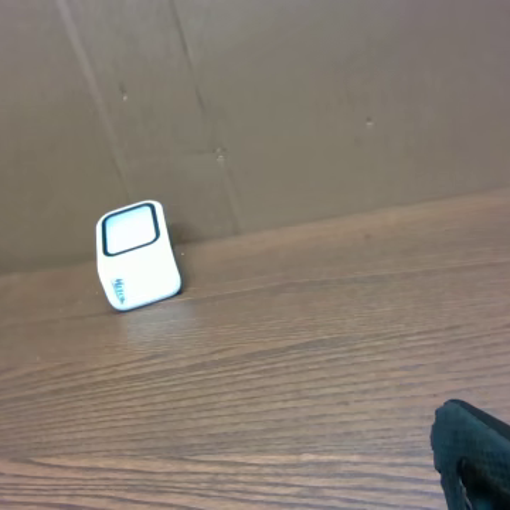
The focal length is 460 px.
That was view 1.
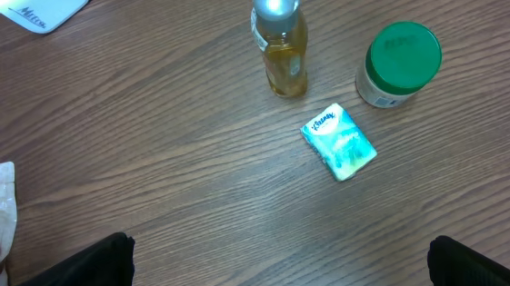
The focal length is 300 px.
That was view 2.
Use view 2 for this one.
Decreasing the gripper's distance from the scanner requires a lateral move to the left.
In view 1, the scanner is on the left.
